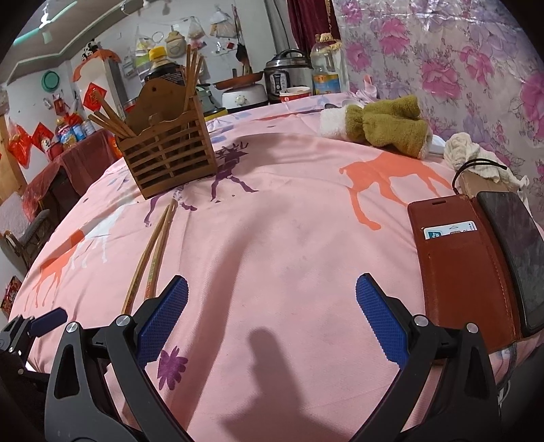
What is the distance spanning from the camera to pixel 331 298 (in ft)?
0.44

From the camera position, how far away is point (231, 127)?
54.7 centimetres

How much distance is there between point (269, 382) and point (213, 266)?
11.0 centimetres

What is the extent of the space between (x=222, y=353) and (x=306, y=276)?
0.08 meters

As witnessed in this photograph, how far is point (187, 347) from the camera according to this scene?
0.12m

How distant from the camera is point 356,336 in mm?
108

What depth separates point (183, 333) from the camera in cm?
12.7

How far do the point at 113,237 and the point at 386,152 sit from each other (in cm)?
42.7

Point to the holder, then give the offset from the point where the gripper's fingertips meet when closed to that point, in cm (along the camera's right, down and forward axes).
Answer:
[167,153], offset (-16.9, -13.9, 16.4)

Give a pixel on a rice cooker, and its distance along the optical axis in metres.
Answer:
(286, 75), 0.790 metres

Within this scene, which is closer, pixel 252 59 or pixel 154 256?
pixel 154 256

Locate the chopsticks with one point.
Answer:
(142, 258)

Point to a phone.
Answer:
(476, 262)

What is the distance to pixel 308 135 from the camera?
0.34 metres

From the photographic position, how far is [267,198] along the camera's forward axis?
0.792ft

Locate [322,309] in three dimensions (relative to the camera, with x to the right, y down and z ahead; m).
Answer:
(0.034, 0.062, 0.129)

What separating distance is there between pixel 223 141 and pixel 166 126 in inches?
8.12

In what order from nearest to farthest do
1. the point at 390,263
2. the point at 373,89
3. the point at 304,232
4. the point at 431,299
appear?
the point at 431,299 → the point at 390,263 → the point at 304,232 → the point at 373,89

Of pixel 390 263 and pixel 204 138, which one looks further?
pixel 204 138

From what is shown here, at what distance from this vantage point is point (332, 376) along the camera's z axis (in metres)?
0.09

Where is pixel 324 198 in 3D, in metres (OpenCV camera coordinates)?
(0.056, -0.021, 0.222)
